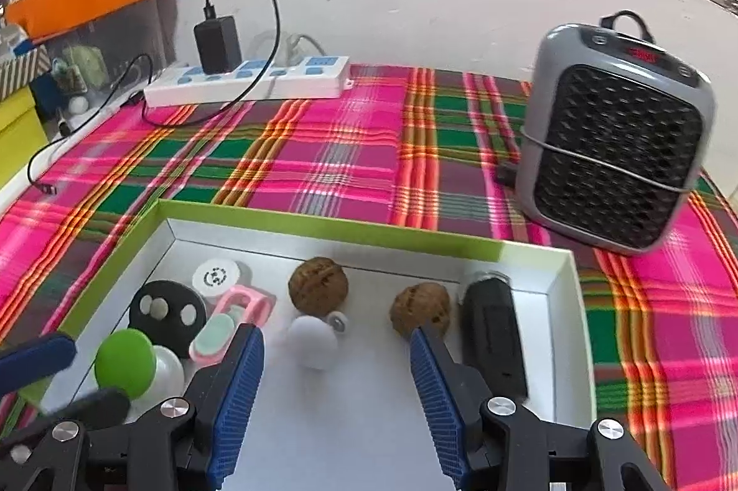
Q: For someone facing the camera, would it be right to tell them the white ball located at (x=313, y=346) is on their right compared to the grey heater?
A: yes
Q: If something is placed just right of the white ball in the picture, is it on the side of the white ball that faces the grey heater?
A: yes
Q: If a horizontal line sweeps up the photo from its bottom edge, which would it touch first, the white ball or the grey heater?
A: the white ball
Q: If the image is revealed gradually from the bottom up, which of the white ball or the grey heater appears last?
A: the grey heater
